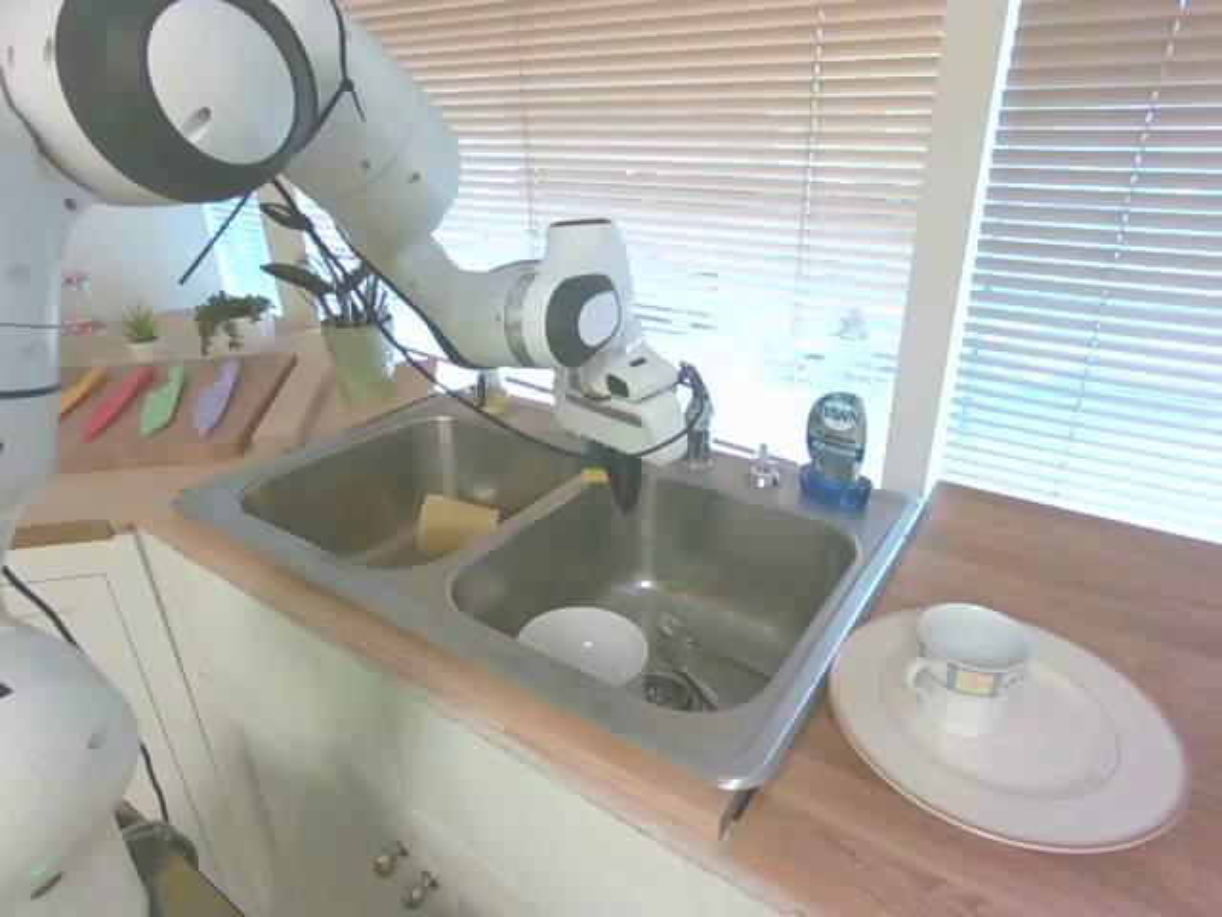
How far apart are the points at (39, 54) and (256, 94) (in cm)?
9.0
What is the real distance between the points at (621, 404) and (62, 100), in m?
0.529
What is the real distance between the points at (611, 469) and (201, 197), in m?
0.577
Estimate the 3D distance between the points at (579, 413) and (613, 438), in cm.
6.4
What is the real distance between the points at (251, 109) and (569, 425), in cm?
59.0
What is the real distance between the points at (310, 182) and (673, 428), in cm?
42.0
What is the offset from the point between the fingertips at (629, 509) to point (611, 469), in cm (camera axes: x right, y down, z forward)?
-2.1, -4.9, -2.8
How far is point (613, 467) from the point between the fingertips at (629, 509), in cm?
6.4
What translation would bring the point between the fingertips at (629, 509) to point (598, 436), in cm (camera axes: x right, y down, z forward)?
-3.6, -8.7, -4.8
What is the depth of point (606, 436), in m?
0.853
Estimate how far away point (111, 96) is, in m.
0.315
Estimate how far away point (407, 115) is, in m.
0.480
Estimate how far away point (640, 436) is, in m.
0.798
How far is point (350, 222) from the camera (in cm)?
53.0
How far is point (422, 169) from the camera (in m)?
0.500
